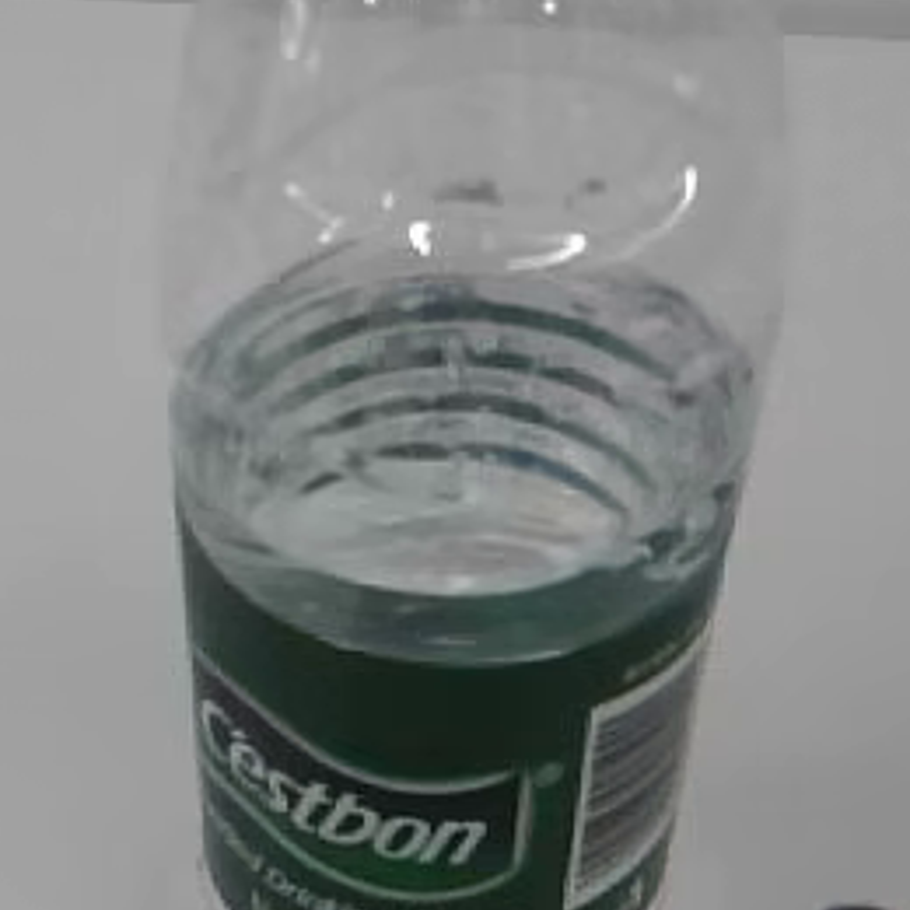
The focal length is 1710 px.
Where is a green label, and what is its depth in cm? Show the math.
Pixel: (432, 834)
Edges: (200, 765), (675, 796)
Span in pixels = sqrt((675 - 200)^2 + (796 - 765)^2) = 476 px
True span: about 5.2 cm
Distance from the camera = focal length * true span / span in pixels = 1710 * 5.2 / 476 = 18.7 cm
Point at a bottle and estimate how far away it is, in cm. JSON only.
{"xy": [477, 194], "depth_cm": 38.9}
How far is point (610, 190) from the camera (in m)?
0.39
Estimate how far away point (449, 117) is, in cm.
41.9
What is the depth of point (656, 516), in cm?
15.8
